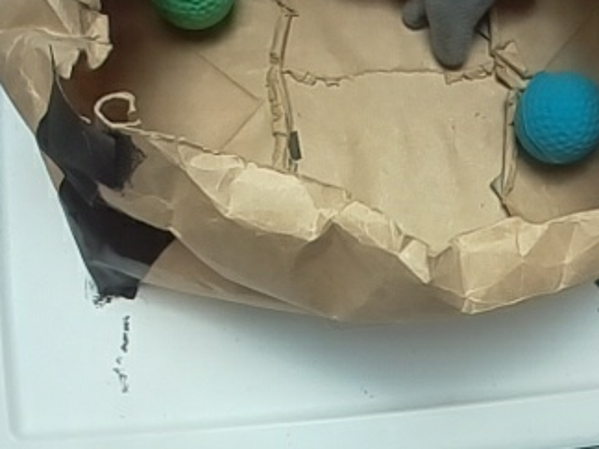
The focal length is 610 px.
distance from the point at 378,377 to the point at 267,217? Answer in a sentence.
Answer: It's about 123 mm.
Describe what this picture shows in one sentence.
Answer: A crumpled brown paper container with black tape on its side sits on a white surface, holding a green ball, a blue ball and a soft-looking grey object.
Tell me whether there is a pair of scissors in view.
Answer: No, there isn't.
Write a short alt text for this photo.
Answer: Textured balls and a grey object inside a torn, taped brown paper container on a white surface.
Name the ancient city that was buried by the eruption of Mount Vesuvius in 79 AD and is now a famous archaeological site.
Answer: Pompeii
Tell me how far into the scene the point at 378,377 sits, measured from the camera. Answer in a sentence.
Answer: It's 275 mm away.
